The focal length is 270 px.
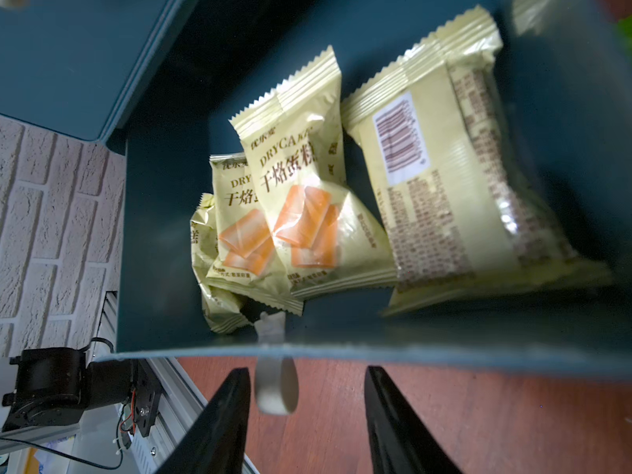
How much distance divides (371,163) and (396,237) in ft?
0.085

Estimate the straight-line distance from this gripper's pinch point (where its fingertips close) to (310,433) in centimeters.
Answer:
13.7

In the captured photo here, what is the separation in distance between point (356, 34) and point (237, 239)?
99mm

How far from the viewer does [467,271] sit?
7.3cm

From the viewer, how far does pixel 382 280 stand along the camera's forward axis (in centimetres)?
9.2

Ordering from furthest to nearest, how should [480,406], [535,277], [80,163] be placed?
[80,163] > [480,406] > [535,277]

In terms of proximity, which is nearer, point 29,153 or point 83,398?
point 83,398

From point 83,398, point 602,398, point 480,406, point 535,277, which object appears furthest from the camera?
point 83,398

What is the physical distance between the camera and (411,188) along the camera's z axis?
8.2 centimetres

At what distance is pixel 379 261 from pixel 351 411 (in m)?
0.137

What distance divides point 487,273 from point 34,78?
6.92 inches

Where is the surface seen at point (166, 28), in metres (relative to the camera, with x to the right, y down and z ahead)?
(-0.056, -0.073, 0.098)

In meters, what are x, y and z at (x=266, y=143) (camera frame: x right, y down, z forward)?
(-0.020, -0.035, 0.107)

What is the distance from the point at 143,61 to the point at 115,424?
1.760ft

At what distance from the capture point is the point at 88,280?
586 millimetres

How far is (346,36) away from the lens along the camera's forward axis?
11.7 centimetres

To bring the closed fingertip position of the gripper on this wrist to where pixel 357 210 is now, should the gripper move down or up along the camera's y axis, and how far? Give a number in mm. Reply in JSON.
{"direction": "up", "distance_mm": 58}

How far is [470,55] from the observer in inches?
3.05

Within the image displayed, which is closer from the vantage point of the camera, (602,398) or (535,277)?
(535,277)

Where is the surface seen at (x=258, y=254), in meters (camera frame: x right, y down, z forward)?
(-0.026, 0.007, 0.119)

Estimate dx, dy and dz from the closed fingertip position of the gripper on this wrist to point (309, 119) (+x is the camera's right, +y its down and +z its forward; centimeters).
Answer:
(-0.1, -9.1, 0.4)

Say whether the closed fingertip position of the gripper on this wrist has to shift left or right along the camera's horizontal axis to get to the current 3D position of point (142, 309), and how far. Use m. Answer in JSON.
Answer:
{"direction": "left", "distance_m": 0.092}

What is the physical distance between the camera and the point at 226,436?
0.066m

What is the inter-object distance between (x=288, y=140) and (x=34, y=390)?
17.40 inches

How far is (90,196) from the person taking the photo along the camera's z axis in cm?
57.0

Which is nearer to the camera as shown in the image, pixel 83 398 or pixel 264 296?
pixel 264 296

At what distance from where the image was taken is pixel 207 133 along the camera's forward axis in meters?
0.190
